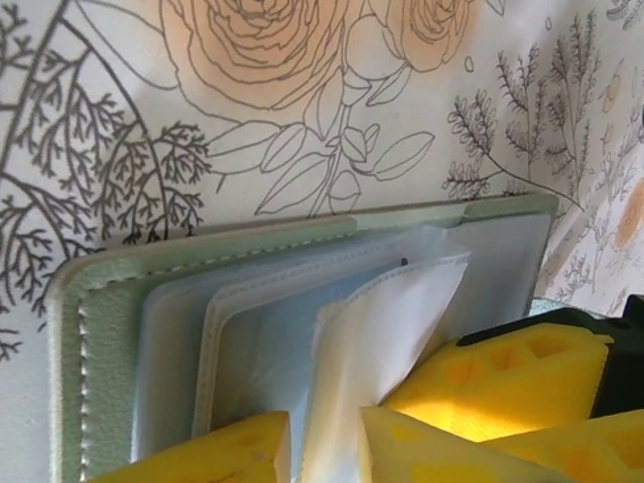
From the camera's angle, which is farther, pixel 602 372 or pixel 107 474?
pixel 602 372

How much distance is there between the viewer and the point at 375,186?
0.356 ft

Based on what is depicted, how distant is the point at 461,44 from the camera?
11.3 centimetres

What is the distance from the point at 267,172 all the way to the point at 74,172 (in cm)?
3.1

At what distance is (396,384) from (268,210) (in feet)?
0.215

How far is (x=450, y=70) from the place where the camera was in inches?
4.46

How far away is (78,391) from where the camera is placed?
0.074 metres

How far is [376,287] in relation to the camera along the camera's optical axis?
0.110 m

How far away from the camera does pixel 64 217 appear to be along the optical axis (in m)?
0.065

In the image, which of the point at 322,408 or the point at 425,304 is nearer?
the point at 322,408

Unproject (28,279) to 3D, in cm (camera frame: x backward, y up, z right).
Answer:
(-6.5, -0.5, -3.7)

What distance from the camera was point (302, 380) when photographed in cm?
10.0

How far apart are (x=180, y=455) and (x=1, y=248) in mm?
37

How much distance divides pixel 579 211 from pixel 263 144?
0.169m

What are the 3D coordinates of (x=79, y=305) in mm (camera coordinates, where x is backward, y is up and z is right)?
(-69, -9, -33)

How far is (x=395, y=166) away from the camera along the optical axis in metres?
0.111

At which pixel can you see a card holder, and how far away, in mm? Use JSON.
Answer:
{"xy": [70, 366], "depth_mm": 71}
